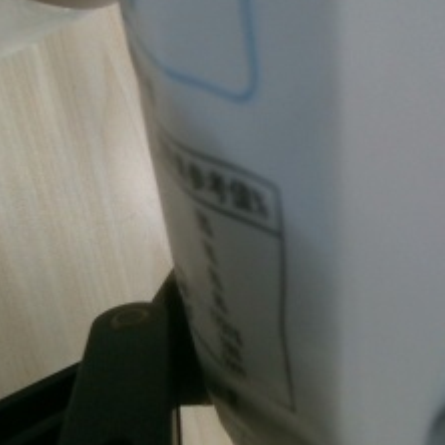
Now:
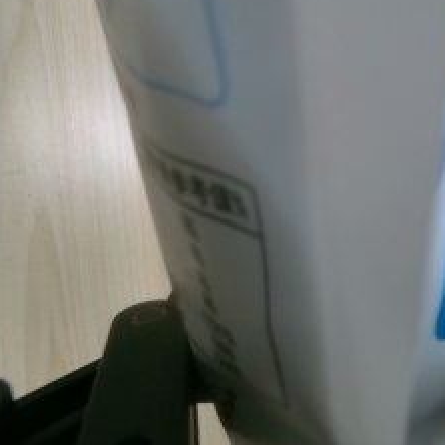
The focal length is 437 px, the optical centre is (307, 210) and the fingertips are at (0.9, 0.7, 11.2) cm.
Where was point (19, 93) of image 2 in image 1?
[117, 148]
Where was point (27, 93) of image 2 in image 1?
[124, 146]
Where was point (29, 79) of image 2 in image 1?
[123, 134]
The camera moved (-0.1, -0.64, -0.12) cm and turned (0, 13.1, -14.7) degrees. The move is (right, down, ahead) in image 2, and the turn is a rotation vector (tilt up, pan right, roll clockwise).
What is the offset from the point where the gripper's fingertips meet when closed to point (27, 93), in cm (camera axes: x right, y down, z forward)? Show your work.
Match in image 1: (124, 146)
Lens distortion: small
Corrected for the turn = (124, 146) rotated by (0, -13.1, 14.7) degrees = (20, 74)
Parallax in y = 74 - 93 = -19 px
Pixels from centre = 74 - 210 = -136 px
Depth = (focal length × move down - pixels from centre × move ahead) / parallax = (437 × (-0.64) - (-136) × (-0.12)) / (-19) = (-279.68 - 16.32) / (-19) = -296 / (-19) = 15.6 cm
Right of the camera = (x - centre x) × depth / focal length = (27 - 307) × 15.6 / 437 = -10.0 cm
Down from the camera = (y - centre y) × depth / focal length = (93 - 210) × 15.6 / 437 = -4.2 cm
From the fingertips = (right, down, depth) - fingertips = (-10.0, -4.2, 15.6) - (0.9, 0.7, 11.2) = (-10.9, -4.9, 4.4) cm
Would closing now pinch that exact spot? no
